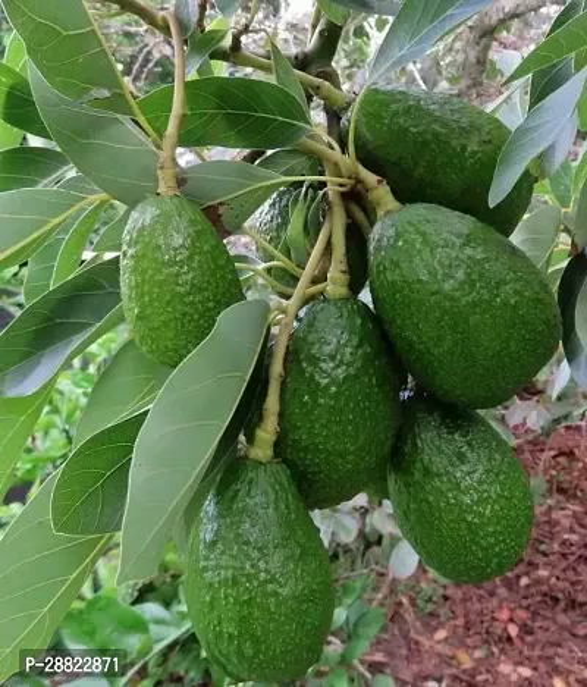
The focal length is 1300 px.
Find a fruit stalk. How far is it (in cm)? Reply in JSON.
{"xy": [278, 354], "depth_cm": 65.1}
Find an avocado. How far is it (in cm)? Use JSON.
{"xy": [257, 577], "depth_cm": 61.7}
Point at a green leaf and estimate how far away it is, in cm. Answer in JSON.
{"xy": [185, 433], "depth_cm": 60.2}
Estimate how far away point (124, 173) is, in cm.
66.0
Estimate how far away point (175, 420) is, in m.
0.595
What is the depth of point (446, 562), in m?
0.689
